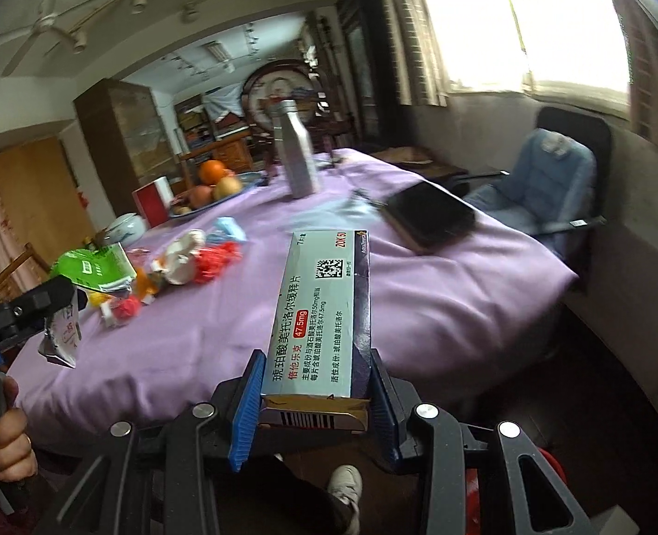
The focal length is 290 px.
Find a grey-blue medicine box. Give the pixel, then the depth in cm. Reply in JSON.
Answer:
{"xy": [322, 312], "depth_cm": 11.9}

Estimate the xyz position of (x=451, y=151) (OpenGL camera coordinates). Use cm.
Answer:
(72.3, 69.0, -148.5)

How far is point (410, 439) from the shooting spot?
0.217 feet

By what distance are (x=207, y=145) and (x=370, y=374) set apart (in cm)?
156.6

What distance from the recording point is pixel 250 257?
0.399 metres

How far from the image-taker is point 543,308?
19.7 centimetres

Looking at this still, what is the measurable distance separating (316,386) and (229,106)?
532.5cm

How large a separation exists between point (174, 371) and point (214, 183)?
648 mm

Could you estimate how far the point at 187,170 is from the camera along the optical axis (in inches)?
53.35

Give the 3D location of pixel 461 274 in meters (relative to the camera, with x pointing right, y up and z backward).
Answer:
(0.122, -0.006, -0.244)

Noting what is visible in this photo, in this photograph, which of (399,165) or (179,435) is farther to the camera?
(399,165)

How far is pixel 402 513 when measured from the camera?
573mm

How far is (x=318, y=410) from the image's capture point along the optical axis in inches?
3.68

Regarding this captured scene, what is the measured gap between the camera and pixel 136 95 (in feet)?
7.382

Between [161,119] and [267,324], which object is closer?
[267,324]

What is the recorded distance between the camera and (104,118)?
176.1 centimetres

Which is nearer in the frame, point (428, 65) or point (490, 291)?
point (490, 291)

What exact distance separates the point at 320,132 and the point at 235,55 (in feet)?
13.409
